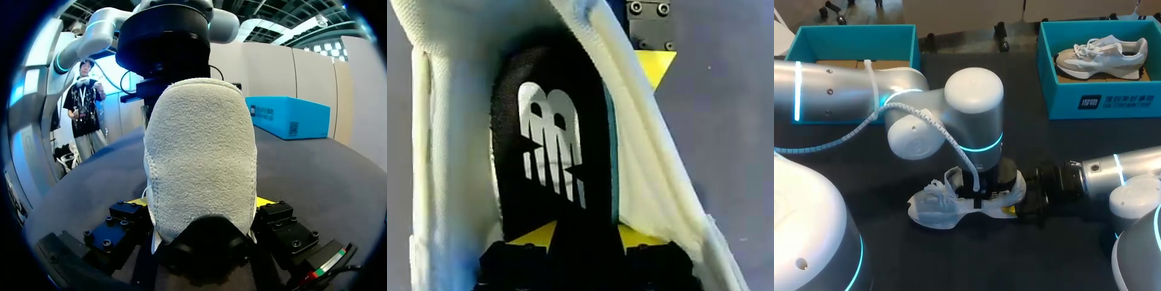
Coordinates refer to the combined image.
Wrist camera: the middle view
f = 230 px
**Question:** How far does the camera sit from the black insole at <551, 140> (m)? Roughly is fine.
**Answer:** Around 0.10 m.

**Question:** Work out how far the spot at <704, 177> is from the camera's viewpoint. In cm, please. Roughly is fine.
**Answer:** Close to 14 cm.

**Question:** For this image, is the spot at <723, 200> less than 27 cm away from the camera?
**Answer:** yep

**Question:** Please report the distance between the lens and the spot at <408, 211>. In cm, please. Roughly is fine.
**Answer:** I'd estimate 15 cm.

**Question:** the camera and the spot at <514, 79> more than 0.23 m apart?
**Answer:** nope

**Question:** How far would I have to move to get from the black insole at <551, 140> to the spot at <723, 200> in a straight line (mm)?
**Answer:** My estimate is 126 mm.

